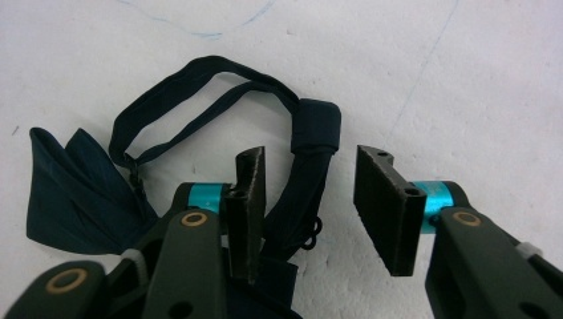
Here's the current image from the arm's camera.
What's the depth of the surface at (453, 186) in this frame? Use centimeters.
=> Close to 7.8 centimeters.
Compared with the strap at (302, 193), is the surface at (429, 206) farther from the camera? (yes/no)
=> no
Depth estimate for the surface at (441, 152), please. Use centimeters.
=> I'd estimate 12.0 centimeters.
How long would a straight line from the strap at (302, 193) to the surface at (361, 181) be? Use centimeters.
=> I get 2.2 centimeters.
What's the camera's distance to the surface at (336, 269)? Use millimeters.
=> Looks like 117 millimeters.
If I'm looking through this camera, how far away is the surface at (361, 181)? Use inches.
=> Approximately 3.7 inches.
